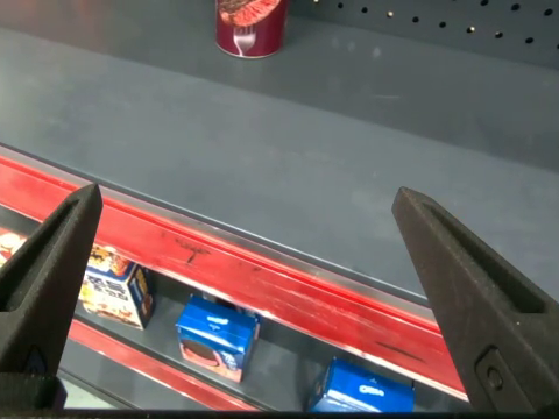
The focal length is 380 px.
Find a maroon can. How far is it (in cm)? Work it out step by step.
Pixel: (252, 19)
Edges: (217, 29), (284, 29)
Size in pixels = 284 − 217 = 67 px
Physical size ≈ 6.6 cm
Depth = focal length × physical size / size in pixels = 380 × 6.6 / 67 = 37.4 cm
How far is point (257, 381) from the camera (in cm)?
52.5
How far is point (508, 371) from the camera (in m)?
0.074
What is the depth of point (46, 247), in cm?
9.4
